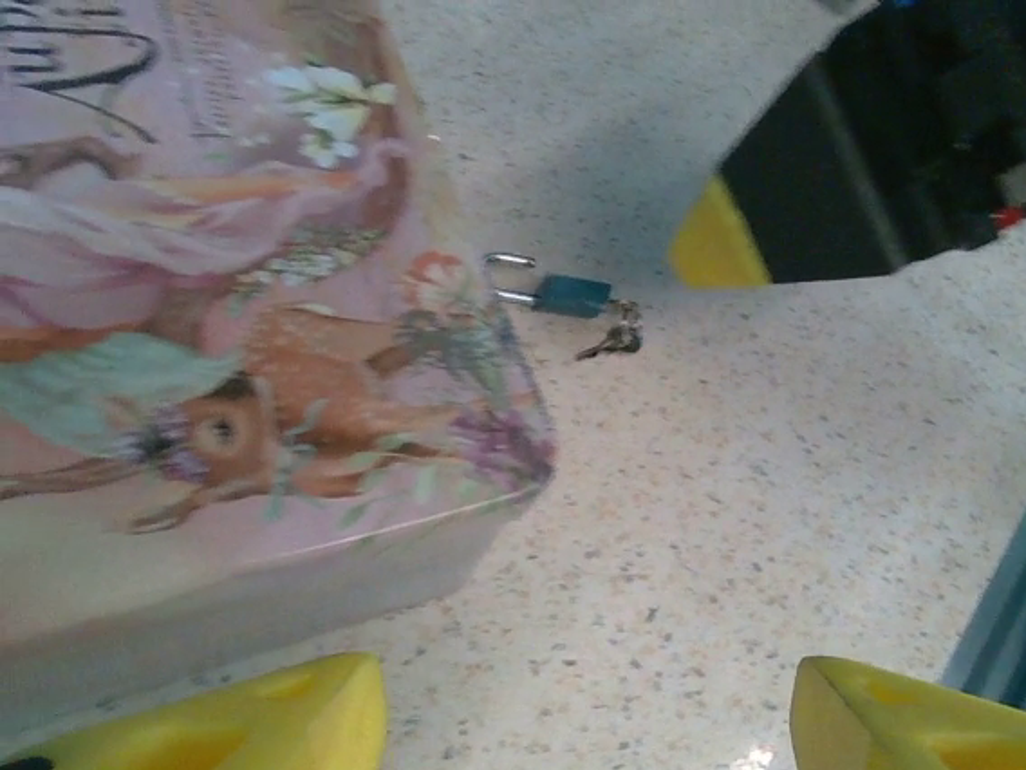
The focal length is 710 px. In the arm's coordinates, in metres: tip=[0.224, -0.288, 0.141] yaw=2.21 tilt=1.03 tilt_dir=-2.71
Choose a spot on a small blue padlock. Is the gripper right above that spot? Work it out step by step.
Small blue padlock: at (568, 297)
Spot straight below the gripper: (438, 766)
Error right in the image: about 0.030 m
Error up in the image: about 0.171 m
Image right, in the arm's axes = (cos(yaw), sin(yaw)) = (cos(2.21), sin(2.21)) = (-0.597, 0.803)
Image up, in the arm's axes = (-sin(yaw), cos(yaw)) = (-0.803, -0.597)
Move = error right * image right + error up * image up = 0.030 * (-0.597, 0.803) + 0.171 * (-0.803, -0.597) = (-0.155, -0.078) m
Goal = tip + move = (0.224, -0.288) + (-0.155, -0.078) = (0.069, -0.366) m
Length of the move = sqrt((-0.155)^2 + (-0.078)^2) = 0.174 m
Lined up (within 0.02 m)? 0.174 >= 0.02, so no
